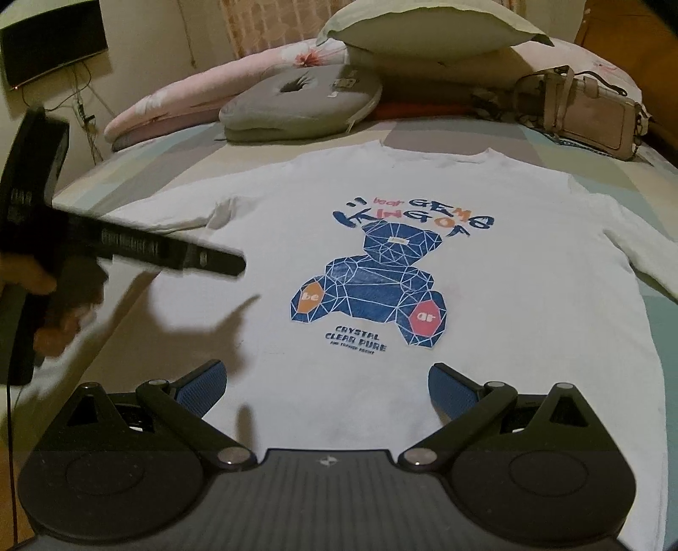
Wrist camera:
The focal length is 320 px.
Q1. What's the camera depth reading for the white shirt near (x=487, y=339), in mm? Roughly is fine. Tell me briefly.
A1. About 173 millimetres from the camera.

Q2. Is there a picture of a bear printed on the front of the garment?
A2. Yes, a bear made of geometric shapes is printed on it.

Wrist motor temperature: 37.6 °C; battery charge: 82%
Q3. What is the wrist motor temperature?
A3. 37.6 °C

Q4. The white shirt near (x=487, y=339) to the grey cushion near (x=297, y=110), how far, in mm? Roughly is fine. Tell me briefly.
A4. Estimated: 496 millimetres.

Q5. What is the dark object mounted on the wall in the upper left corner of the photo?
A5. A flat-screen TV

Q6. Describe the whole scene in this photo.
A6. A white shirt with a blue printed design is spread out on a bed with a colour-block cover, with pillows, folded bedding and a handbag behind it. Black gripper jaws with blue pads reach in from the bottom, and a hand holds another black device at the left. A screen hangs on the wall in the background.

